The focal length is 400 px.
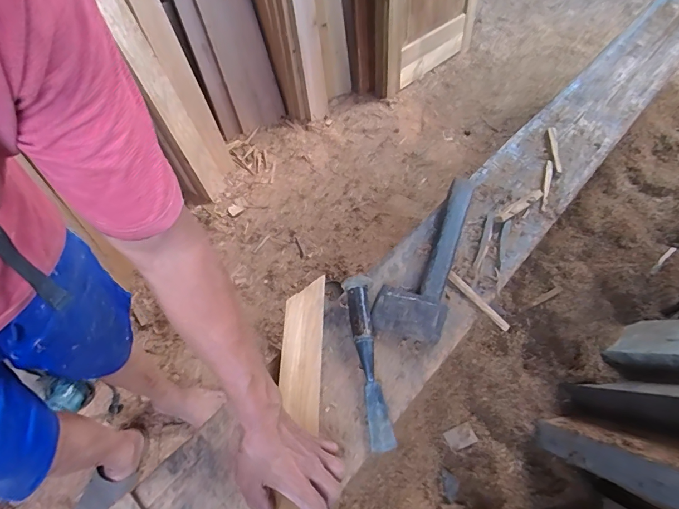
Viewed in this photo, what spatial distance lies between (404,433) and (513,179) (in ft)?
2.173

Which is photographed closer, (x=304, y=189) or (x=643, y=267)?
(x=643, y=267)

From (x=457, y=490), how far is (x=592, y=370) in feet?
1.474

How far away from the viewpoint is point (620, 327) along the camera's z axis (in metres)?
1.067

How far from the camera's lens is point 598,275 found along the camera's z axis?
115.9cm

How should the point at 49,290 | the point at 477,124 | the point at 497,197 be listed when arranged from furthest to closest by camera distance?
the point at 477,124 > the point at 497,197 > the point at 49,290

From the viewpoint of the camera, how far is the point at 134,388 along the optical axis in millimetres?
915

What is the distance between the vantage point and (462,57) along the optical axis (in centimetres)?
216.4

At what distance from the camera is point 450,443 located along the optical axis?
1.008 meters

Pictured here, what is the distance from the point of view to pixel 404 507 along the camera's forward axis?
0.946 m

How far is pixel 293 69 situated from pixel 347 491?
4.831ft

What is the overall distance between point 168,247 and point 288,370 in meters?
0.266

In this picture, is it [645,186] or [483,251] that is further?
[645,186]

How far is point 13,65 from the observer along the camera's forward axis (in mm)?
203

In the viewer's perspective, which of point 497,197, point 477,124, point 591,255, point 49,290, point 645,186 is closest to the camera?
point 49,290

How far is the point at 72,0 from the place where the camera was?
21.5 cm

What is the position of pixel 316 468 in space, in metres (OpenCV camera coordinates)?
(-0.027, 0.250, 0.472)

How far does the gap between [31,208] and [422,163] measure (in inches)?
60.63

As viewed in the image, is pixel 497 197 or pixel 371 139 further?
pixel 371 139

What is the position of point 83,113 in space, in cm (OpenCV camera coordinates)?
(-16.4, -9.0, 25.7)

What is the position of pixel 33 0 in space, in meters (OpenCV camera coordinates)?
(-0.150, -0.124, 0.195)

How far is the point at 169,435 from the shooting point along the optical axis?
105.8cm

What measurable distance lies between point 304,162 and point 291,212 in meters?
0.242
